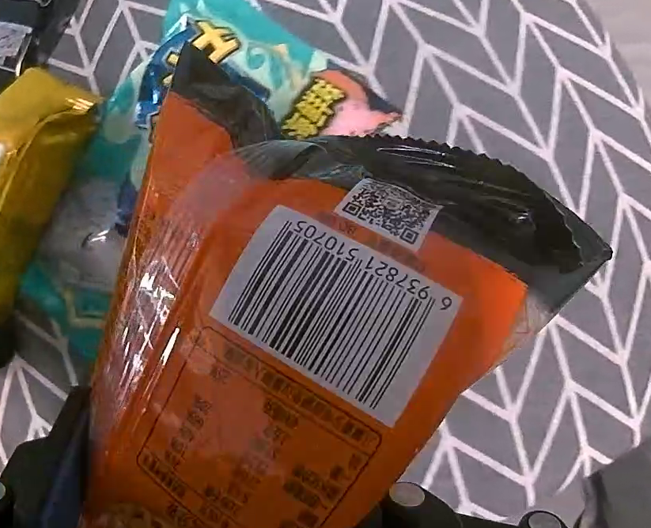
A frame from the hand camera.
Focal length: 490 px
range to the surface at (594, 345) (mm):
178
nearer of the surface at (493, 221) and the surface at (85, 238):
surface at (493, 221)
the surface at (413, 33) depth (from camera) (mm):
185
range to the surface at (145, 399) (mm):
73
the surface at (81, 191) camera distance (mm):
183
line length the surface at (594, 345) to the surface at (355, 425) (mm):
158
